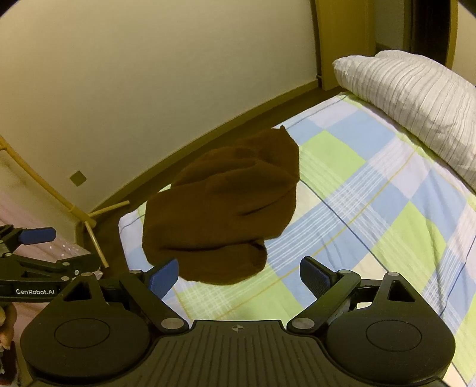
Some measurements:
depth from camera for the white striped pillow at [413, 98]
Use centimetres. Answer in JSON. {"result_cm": 37.7}
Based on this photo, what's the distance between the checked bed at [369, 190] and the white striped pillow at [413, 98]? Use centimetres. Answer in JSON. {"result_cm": 29.8}
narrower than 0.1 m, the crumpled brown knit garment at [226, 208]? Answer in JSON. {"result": false}
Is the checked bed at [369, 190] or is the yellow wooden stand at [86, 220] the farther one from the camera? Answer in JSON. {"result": "yellow wooden stand"}
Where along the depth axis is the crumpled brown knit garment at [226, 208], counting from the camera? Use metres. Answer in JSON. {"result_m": 0.395}
